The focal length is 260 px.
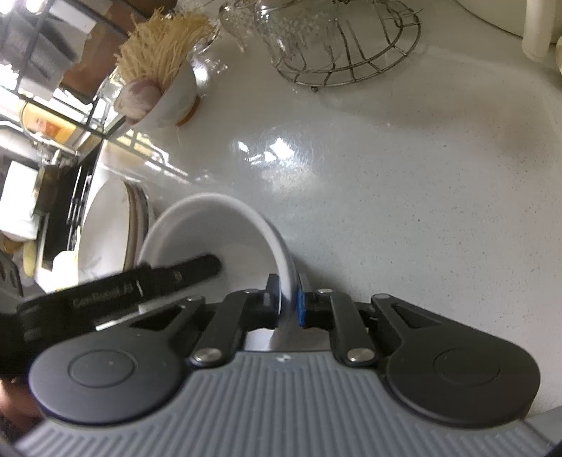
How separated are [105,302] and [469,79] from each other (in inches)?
11.85

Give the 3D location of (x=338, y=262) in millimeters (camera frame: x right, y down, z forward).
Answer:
(36, 31, 176)

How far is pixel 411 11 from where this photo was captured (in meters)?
0.188

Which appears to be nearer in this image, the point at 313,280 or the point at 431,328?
the point at 431,328

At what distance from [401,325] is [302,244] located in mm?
128

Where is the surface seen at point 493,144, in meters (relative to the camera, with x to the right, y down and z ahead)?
(0.150, -0.053, 0.138)

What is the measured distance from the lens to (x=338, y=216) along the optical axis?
18.5 centimetres

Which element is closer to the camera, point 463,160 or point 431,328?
point 431,328

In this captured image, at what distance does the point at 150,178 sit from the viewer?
1.071ft

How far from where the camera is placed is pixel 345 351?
0.057 metres

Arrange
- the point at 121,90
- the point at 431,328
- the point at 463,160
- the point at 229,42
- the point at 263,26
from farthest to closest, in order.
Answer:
the point at 229,42 → the point at 121,90 → the point at 263,26 → the point at 463,160 → the point at 431,328

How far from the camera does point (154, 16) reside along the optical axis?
0.243 metres

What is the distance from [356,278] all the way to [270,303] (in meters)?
0.087

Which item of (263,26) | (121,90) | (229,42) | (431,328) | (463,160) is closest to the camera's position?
(431,328)

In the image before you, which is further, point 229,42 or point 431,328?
point 229,42

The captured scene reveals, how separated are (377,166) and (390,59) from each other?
0.111m

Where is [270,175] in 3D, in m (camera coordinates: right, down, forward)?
(-0.013, -0.036, 0.223)

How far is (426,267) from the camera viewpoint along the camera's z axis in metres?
0.147

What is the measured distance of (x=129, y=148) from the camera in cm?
39.9

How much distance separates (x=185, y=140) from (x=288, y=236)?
20.2 cm

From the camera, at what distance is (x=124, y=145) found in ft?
1.373

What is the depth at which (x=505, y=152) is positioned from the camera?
0.432ft

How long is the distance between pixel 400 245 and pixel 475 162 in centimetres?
8.2
